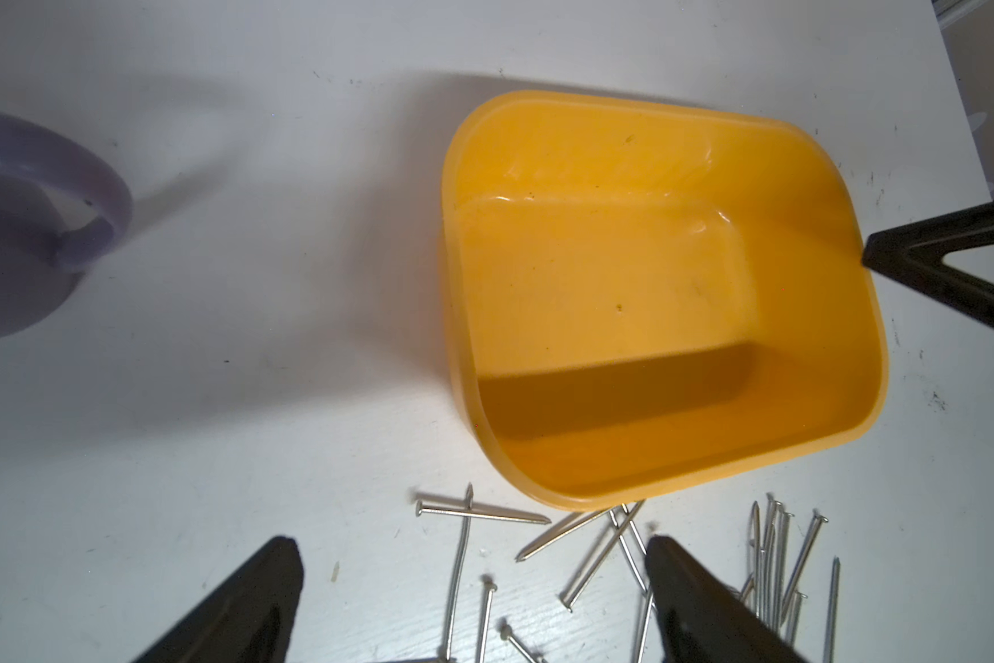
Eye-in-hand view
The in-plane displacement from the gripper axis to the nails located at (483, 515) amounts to 0.1 inches right and 2.9 inches down.
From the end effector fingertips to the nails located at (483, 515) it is 4.1 inches.
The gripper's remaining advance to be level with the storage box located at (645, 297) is 6.6 inches.
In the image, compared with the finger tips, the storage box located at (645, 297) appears higher.
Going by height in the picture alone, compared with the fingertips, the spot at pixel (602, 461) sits higher.
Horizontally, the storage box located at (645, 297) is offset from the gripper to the right.
